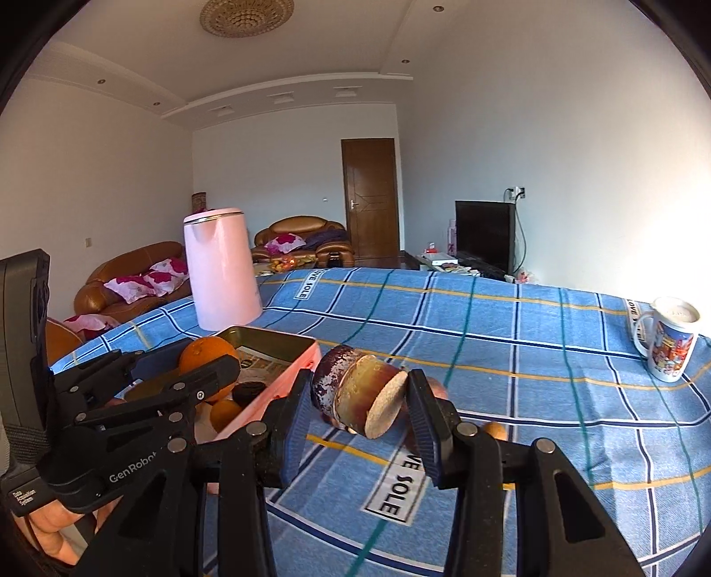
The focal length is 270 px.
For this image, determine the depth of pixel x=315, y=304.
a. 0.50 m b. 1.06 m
a
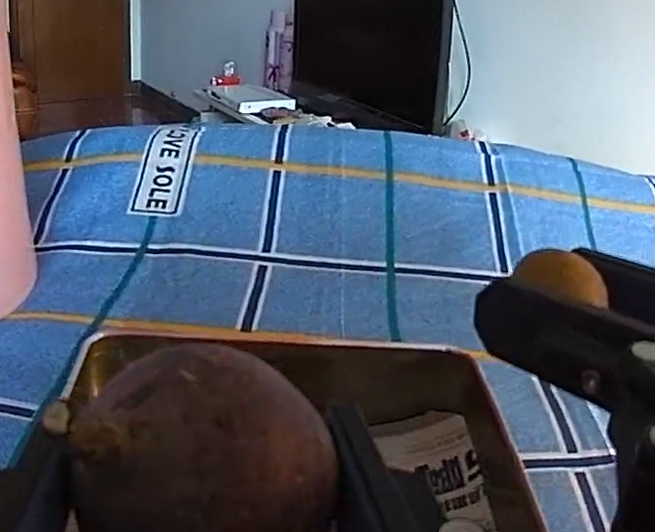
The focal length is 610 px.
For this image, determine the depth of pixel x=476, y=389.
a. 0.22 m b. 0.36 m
a
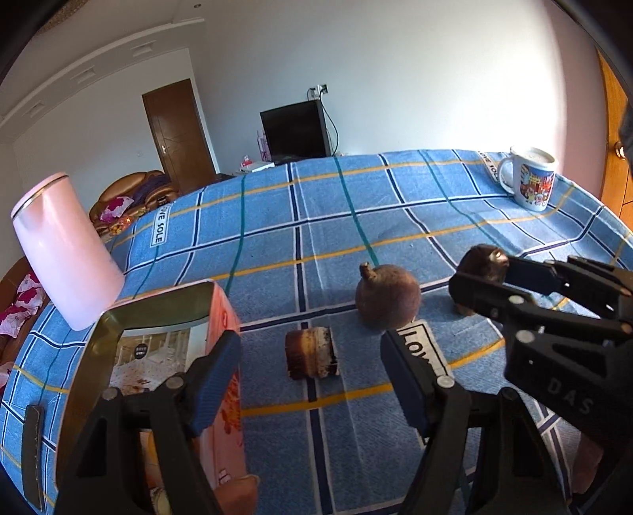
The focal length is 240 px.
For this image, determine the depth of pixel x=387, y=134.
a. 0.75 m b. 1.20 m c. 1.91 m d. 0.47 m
b
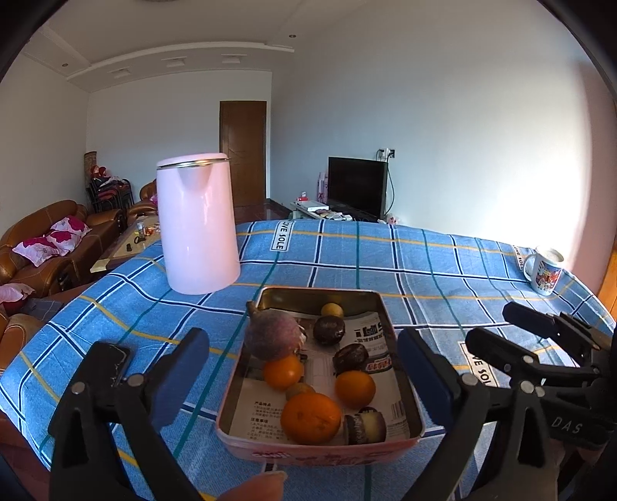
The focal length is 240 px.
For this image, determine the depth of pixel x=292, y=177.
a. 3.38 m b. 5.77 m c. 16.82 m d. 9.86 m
a
